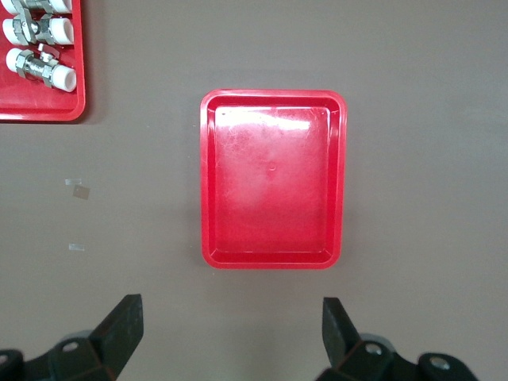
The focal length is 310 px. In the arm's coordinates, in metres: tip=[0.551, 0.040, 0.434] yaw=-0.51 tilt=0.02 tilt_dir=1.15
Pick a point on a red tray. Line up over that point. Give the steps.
Red tray: at (274, 143)
Spot straight below the gripper: (248, 200)
Offset right in the picture ≈ 0.050 m
Offset up in the picture ≈ 0.110 m
Picture right, in the arm's axes = (cos(yaw), sin(yaw)) = (cos(-0.51), sin(-0.51)) = (0.873, -0.488)
Picture up, in the arm's axes = (-sin(yaw), cos(yaw)) = (0.488, 0.873)
Move = offset right × picture right + offset up × picture up = 0.050 × (0.873, -0.488) + 0.110 × (0.488, 0.873) = (0.097, 0.072) m
New position = tip + move = (0.551, 0.040) + (0.097, 0.072) = (0.648, 0.112) m
Length of the move = √(0.097² + 0.072²) = 0.121 m
Lined up already (within 0.02 m)? 0.121 ≥ 0.02, so no
